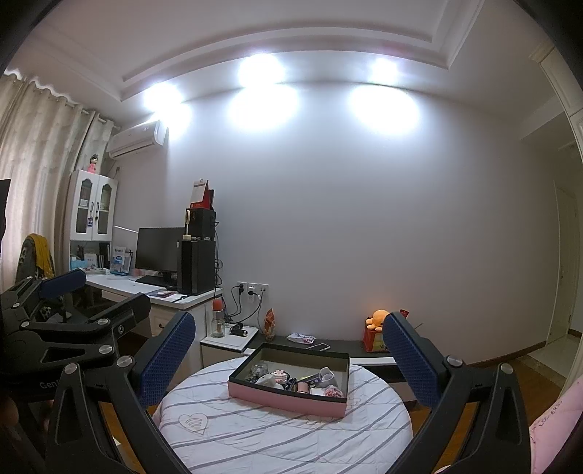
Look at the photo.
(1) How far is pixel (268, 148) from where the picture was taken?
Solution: 1629 mm.
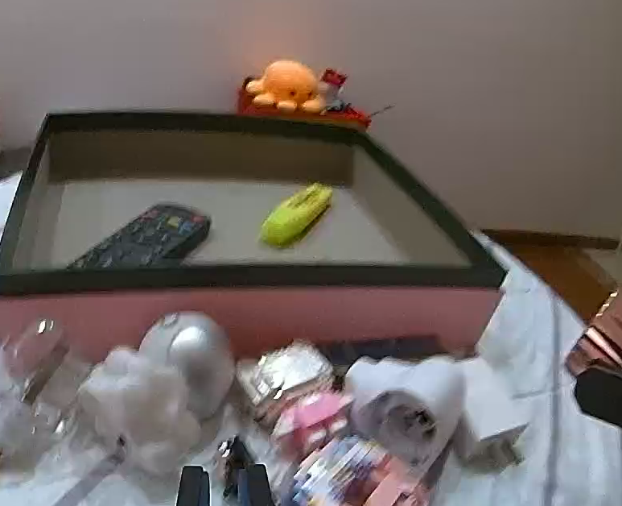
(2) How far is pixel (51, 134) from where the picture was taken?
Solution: 353 mm.
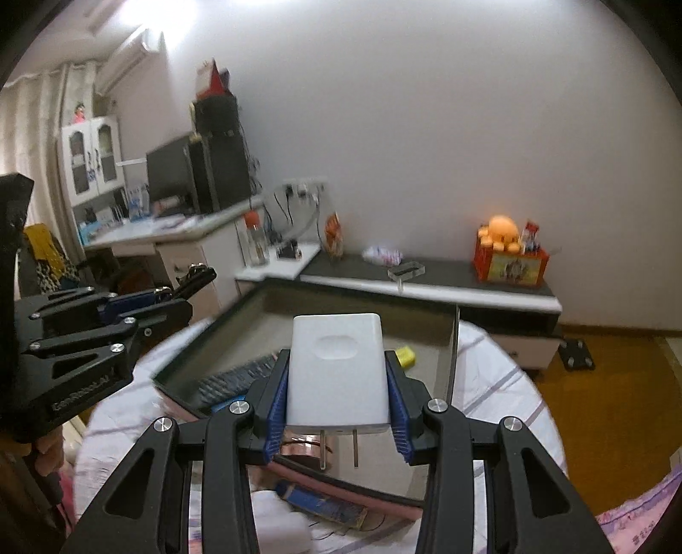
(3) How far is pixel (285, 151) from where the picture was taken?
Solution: 1156 mm.
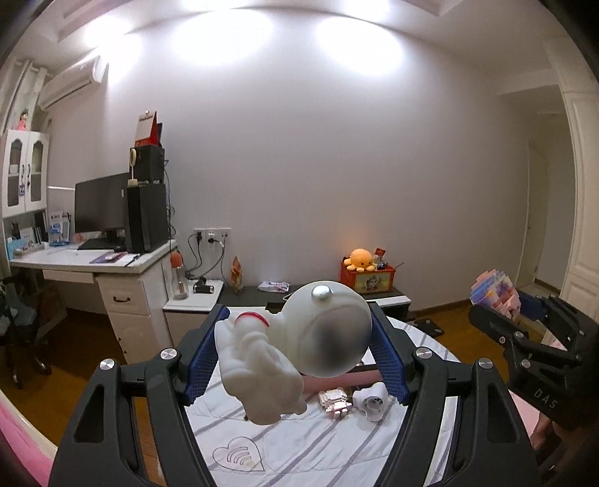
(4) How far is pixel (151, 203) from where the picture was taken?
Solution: 1052 mm.
